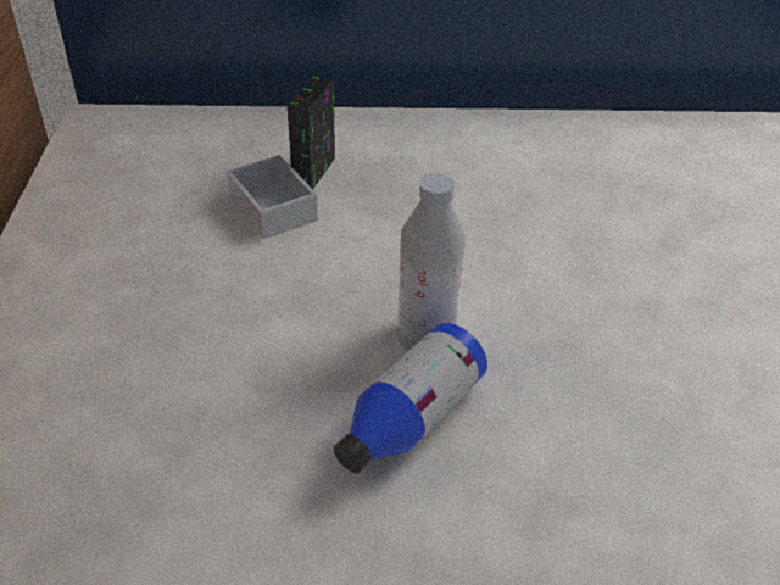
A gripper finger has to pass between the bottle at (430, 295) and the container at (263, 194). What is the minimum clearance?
18.8 centimetres
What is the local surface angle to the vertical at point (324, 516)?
90°
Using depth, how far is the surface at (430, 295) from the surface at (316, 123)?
31.3 centimetres
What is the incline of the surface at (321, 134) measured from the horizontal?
90°
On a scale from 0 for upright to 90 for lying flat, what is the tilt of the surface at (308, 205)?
0°
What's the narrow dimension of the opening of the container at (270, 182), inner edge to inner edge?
6.0 centimetres
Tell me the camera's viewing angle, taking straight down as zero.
48°
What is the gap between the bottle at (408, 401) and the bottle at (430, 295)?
0.5 centimetres
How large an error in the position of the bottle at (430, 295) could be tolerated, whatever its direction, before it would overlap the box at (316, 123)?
24.3 centimetres
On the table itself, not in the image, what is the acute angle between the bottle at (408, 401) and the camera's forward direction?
37°
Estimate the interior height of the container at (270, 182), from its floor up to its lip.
3.3 centimetres
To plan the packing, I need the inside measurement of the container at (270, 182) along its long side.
8.5 centimetres
